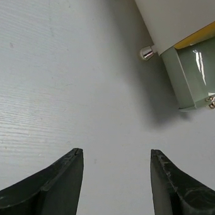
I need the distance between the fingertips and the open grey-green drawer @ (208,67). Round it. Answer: 0.36 meters
